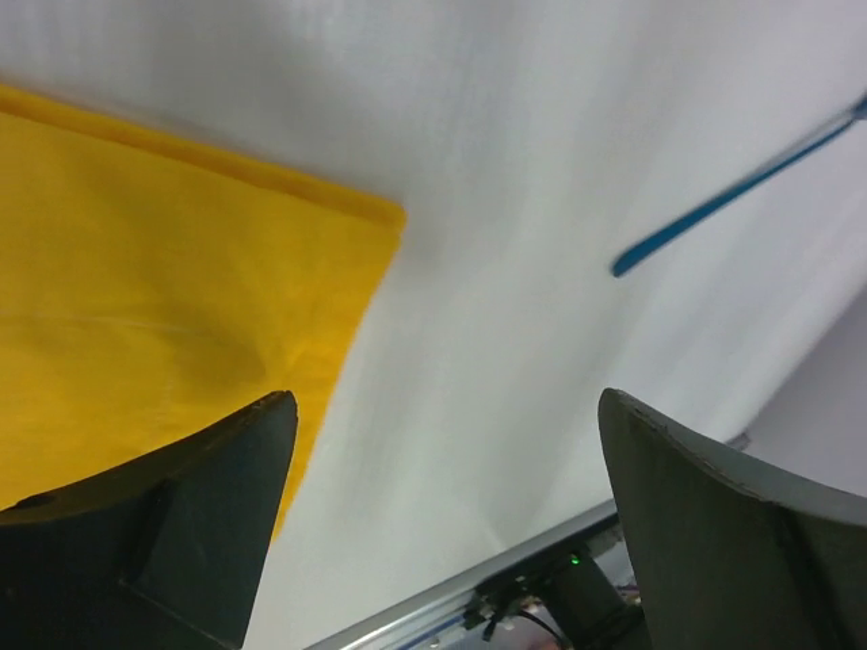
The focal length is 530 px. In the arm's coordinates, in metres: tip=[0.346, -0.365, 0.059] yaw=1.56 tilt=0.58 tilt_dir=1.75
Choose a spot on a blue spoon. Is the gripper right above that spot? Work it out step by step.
Blue spoon: pixel (835, 127)
Going straight down, the gripper lands at: (384, 320)
Error right in the picture ≈ 0.235 m
Error up in the picture ≈ 0.010 m
Picture right, in the arm's axes = (cos(yaw), sin(yaw)) = (cos(1.56), sin(1.56)) = (0.011, 1.000)
Picture up, in the arm's axes = (-sin(yaw), cos(yaw)) = (-1.000, 0.011)
Move = error right · picture right + error up · picture up = 0.235 · (0.011, 1.000) + 0.010 · (-1.000, 0.011) = (-0.007, 0.235) m
Target = tip + move = (0.346, -0.365) + (-0.007, 0.235) = (0.339, -0.130) m
Distance to move = √((-0.007)² + 0.235²) = 0.235 m
Lined up (within 0.02 m)? 0.235 ≥ 0.02, so no
